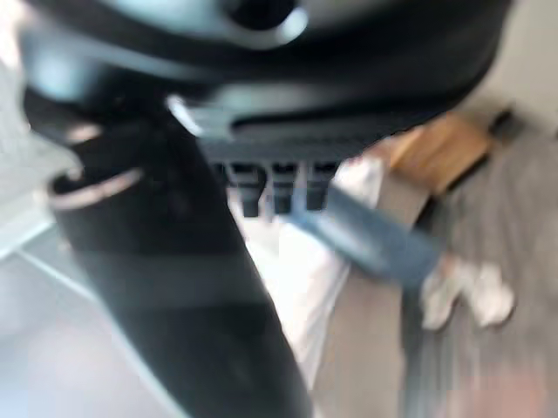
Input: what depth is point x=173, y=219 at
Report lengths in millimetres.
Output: Depth: 61 millimetres.
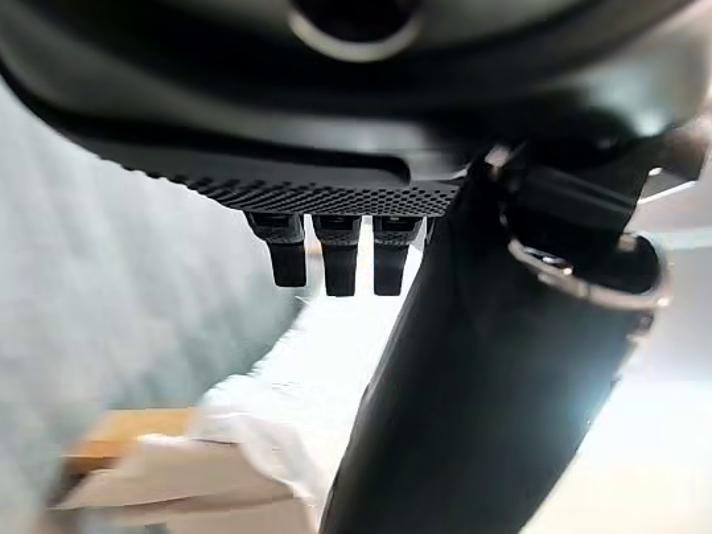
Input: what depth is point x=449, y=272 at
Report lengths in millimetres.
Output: Depth: 59 millimetres.
